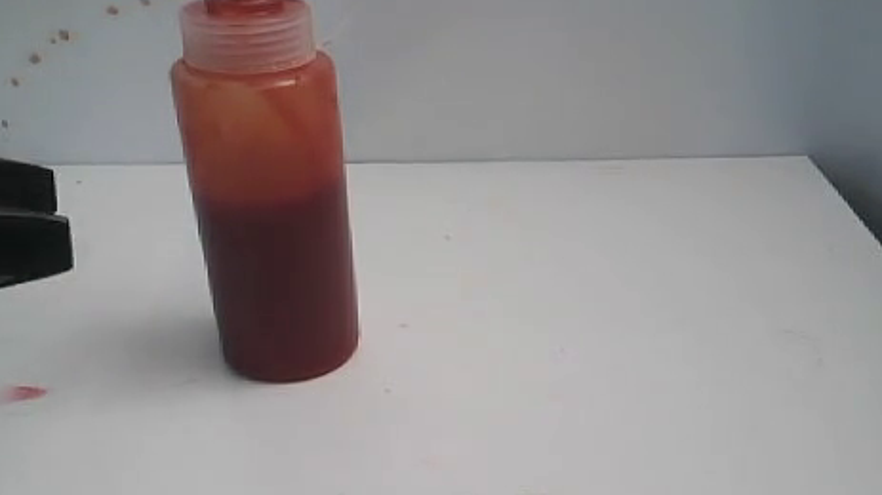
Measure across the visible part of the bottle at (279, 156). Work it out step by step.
Physical size ≈ 7.3 cm
Endpoints: (186, 170), (343, 148)
Size in the image = sqrt((343 - 186)^2 + (170 - 148)^2) = 159 px
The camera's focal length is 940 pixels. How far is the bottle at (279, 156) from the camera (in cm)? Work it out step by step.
Distance from the camera = focal length * physical size / size in the image = 940 * 7.3 / 159 = 43.2 cm
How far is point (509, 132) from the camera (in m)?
0.692
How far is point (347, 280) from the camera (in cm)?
48.2
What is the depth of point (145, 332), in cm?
50.5
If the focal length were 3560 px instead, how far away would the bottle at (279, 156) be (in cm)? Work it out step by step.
Distance from the camera = focal length * physical size / size in the image = 3560 * 7.3 / 159 = 163.4 cm
